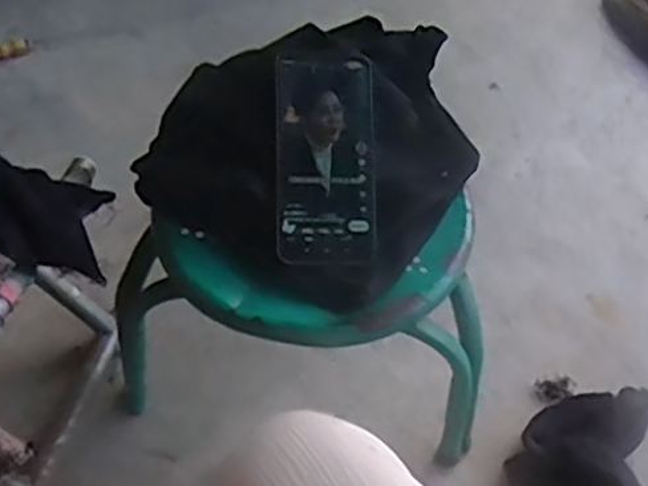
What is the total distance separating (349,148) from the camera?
25.20 inches

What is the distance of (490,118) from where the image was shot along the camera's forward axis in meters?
1.100

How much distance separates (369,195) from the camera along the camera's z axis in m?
0.642

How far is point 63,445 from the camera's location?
0.774 m

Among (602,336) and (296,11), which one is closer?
(602,336)

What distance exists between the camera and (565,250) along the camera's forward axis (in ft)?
3.185

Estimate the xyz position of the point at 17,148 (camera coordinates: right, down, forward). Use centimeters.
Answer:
(-37.9, -11.8, 100.9)

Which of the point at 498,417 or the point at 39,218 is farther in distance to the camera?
the point at 498,417

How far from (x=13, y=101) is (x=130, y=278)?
498mm

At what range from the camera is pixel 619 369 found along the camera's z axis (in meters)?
0.863

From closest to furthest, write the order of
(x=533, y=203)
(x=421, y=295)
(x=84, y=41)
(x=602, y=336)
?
(x=421, y=295) → (x=602, y=336) → (x=533, y=203) → (x=84, y=41)

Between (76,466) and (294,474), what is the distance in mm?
509

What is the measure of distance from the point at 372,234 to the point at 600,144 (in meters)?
0.545

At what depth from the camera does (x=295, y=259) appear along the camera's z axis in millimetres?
618

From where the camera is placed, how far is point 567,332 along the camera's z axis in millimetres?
897

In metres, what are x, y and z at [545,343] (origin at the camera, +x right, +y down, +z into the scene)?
(0.242, 0.110, 0.886)

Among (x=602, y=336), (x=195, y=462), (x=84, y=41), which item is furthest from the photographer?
(x=84, y=41)

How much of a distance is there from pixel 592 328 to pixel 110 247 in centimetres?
55.2

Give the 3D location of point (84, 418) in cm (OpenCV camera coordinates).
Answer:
(-23.4, 17.2, 79.6)

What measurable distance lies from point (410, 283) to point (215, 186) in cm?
16.9

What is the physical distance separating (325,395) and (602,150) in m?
0.501

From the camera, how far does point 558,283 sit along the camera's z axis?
93.7 cm
